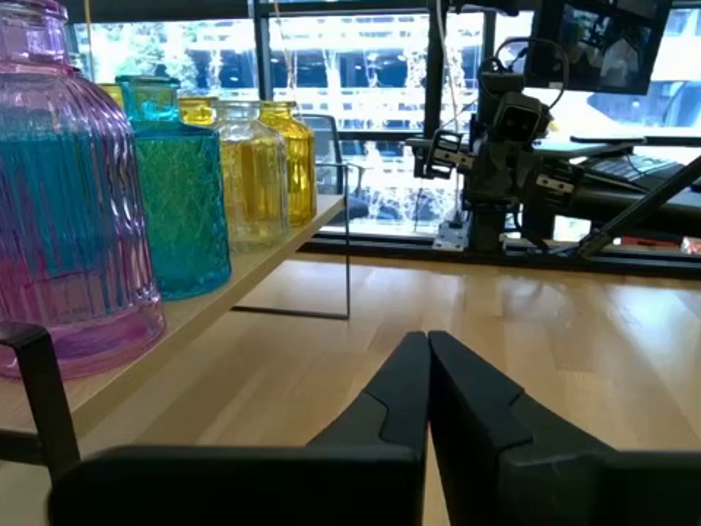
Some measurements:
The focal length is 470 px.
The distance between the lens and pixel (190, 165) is 270 millimetres.
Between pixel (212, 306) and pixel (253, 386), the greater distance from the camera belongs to pixel (253, 386).
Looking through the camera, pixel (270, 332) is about 528 millimetres away.
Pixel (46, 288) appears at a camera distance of 212 millimetres.
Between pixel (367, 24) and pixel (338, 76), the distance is 213 millimetres.
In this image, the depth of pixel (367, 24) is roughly 1734 millimetres.
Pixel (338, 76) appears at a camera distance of 1815 millimetres.
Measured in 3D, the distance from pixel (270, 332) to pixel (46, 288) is 326 millimetres.
